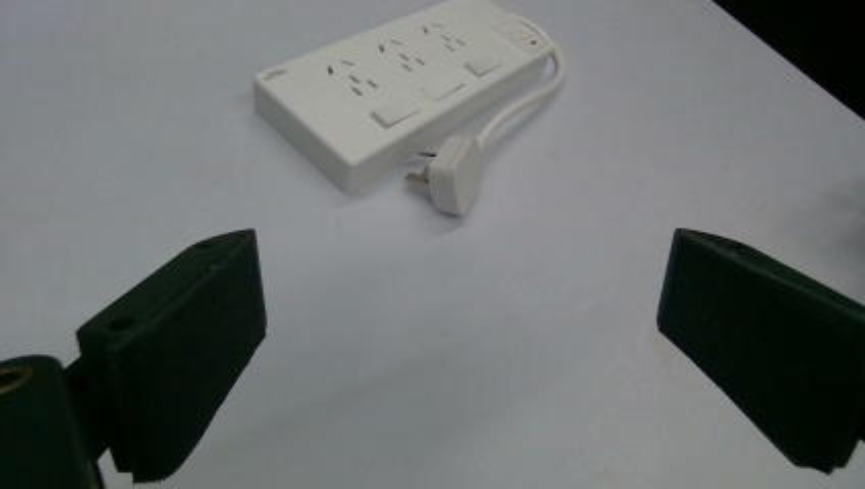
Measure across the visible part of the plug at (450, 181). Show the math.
Physical size ≈ 3.8 cm
Edge pixels: (431, 199), (479, 155)
Apparent size = √((479 − 431)² + (199 − 155)²) = 65 px
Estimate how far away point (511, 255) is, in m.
0.253
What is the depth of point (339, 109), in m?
0.251
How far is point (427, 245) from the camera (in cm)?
24.4
